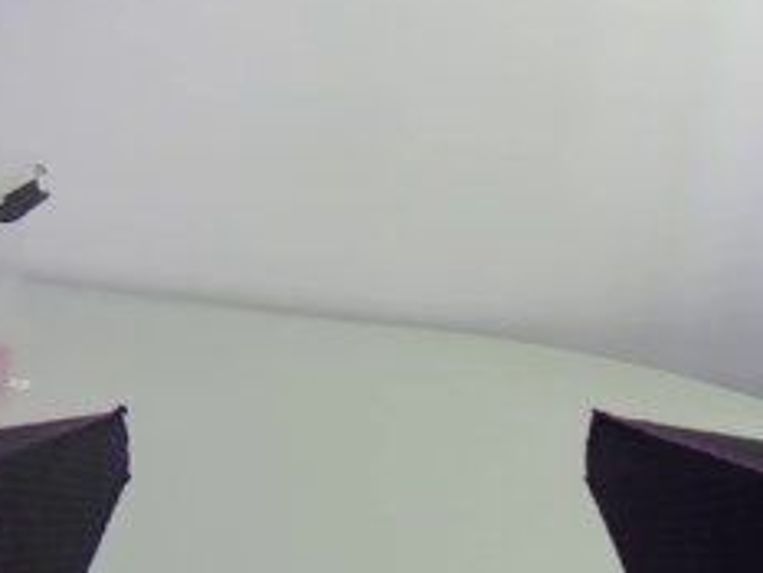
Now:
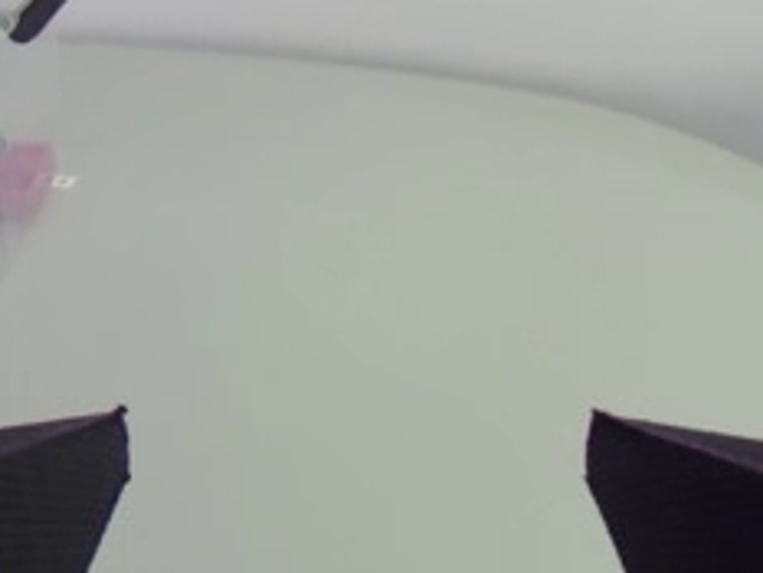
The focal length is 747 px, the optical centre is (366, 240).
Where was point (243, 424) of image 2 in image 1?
[190, 571]
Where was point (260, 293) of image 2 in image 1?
[203, 474]
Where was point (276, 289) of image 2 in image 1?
[218, 472]
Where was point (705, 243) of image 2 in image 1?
hidden
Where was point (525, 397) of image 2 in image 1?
[457, 550]
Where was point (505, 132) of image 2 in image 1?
[426, 358]
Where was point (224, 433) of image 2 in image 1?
out of view
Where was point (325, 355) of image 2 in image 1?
[265, 521]
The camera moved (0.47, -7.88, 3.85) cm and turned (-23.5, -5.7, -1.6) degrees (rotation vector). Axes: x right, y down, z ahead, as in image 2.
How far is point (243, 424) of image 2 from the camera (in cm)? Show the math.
Match in image 1: (190, 571)
Lens distortion: too large to triangulate
Depth by eye ~ 36.2 cm
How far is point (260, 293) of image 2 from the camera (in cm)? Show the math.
Match in image 1: (203, 474)
Lens distortion: too large to triangulate
Depth by eye ~ 44.4 cm
